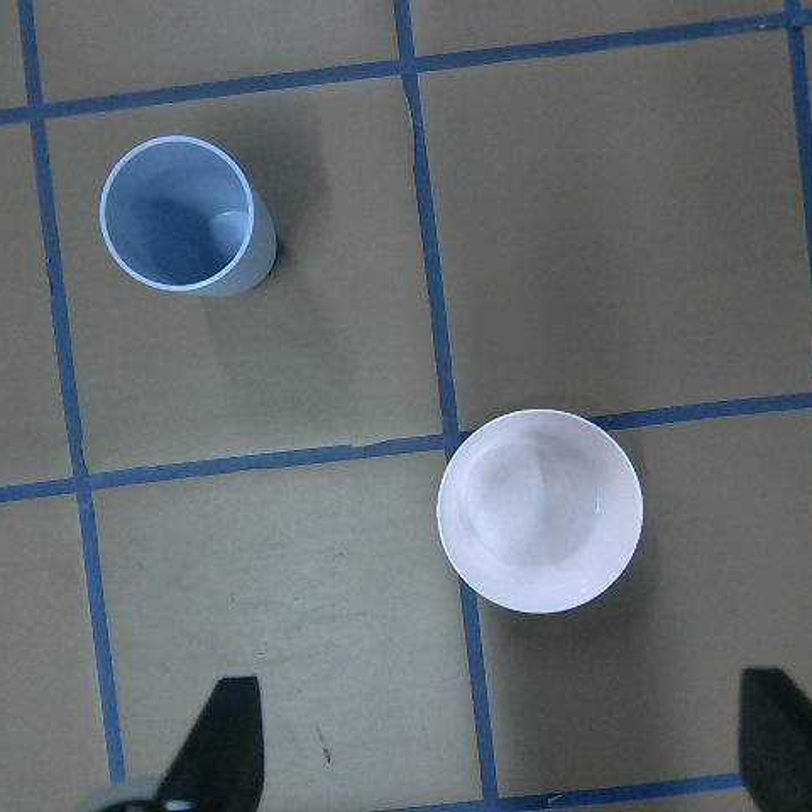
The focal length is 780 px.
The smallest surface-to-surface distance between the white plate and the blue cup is 0.16 metres.
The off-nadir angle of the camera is 3°.
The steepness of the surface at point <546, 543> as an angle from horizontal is 2°.
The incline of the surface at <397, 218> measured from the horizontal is 0°.
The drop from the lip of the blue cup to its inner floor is 0.10 metres.
